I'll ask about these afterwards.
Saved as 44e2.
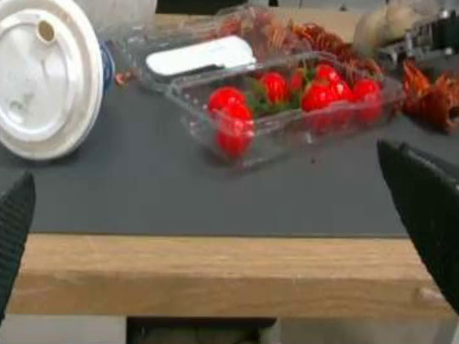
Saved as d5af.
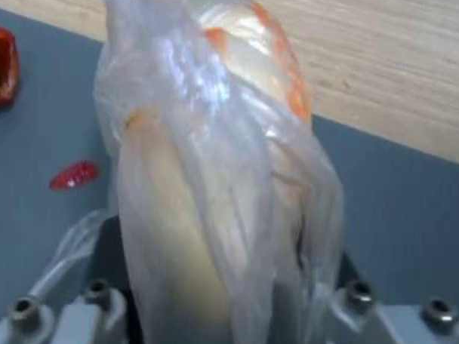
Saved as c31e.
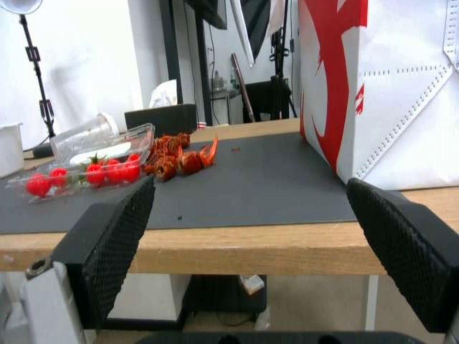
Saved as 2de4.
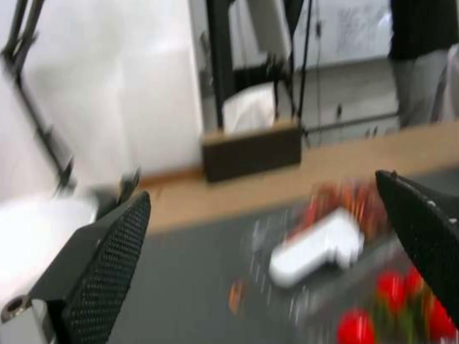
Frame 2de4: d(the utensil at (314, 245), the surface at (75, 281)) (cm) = 29.6
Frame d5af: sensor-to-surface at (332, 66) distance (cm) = 17.0
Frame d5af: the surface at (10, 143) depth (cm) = 12.8
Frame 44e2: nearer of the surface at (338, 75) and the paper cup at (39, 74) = paper cup at (39, 74)
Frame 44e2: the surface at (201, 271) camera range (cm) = 21.3
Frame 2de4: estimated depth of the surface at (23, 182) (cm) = 68.1
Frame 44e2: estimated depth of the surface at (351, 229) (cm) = 26.2
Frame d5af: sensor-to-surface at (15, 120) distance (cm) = 13.4
